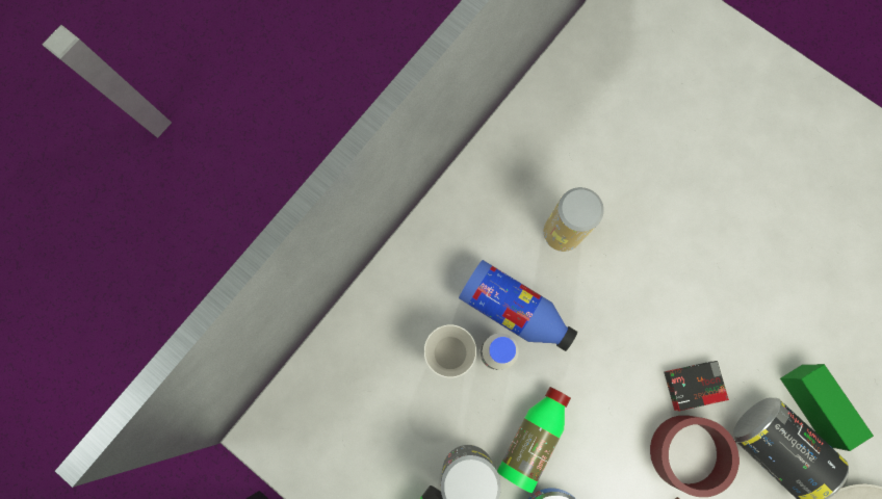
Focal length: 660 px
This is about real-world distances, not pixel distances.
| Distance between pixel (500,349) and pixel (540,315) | 90mm |
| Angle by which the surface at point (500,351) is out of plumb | 90° |
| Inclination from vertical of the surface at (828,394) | 90° |
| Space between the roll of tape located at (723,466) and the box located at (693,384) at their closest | 7mm |
